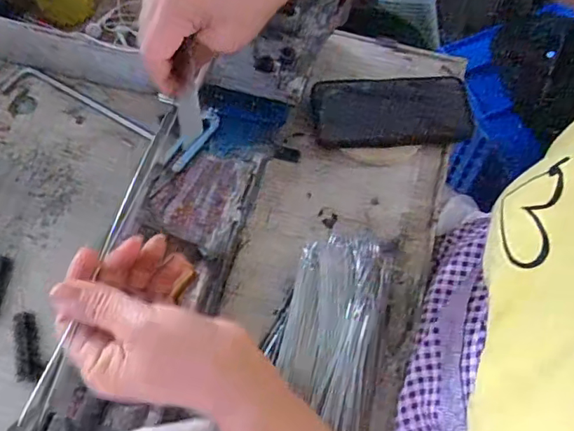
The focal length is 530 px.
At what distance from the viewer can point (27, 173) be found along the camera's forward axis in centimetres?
54.3

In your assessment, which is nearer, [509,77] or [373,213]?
[373,213]

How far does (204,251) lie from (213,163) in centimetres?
8.9

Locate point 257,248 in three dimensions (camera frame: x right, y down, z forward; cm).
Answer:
(-2.8, 3.1, 51.0)

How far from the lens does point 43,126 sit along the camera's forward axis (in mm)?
564

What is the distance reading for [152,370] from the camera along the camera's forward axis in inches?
11.43

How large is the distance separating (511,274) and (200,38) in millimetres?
256

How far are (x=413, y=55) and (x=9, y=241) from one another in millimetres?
478

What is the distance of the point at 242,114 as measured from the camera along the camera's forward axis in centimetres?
51.7

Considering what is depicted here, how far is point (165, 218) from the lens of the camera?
47.7cm

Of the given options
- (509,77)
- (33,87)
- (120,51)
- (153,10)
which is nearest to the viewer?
(153,10)

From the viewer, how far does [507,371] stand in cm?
29.5

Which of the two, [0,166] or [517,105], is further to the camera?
[517,105]

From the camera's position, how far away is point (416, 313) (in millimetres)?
482

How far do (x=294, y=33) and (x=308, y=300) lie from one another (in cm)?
26.1

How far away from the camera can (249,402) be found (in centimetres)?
29.9

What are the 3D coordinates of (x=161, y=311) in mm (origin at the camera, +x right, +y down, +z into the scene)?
(-71, 54, 302)

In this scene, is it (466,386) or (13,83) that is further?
(13,83)

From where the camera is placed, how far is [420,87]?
57.4 cm

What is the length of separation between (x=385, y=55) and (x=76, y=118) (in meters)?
0.35

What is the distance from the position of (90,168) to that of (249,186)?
175 millimetres

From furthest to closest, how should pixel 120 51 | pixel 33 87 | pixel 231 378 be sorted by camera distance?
pixel 33 87 > pixel 120 51 > pixel 231 378

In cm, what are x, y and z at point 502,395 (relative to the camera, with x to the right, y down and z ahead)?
(12.1, 10.1, 29.2)
